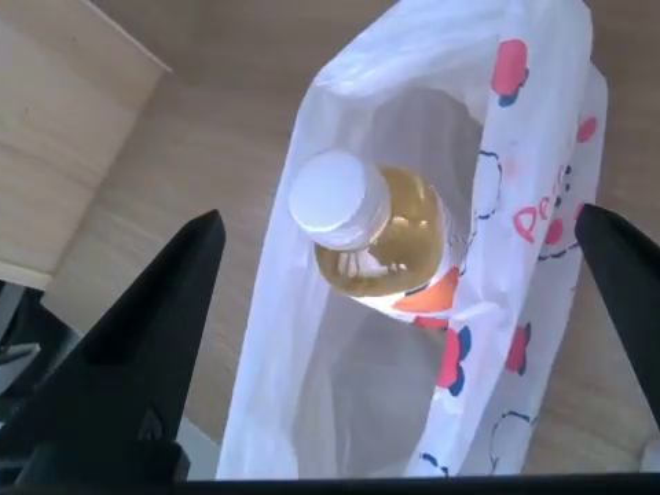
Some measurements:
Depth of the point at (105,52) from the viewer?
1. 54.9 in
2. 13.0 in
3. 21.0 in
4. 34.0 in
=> 3
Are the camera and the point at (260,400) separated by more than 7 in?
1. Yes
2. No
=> 1
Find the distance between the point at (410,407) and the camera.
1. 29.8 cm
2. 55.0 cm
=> 1
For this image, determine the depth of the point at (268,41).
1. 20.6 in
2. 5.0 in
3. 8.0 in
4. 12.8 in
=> 1
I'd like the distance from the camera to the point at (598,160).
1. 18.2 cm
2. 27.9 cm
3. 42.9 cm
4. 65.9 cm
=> 2
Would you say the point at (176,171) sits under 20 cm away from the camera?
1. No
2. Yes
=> 1
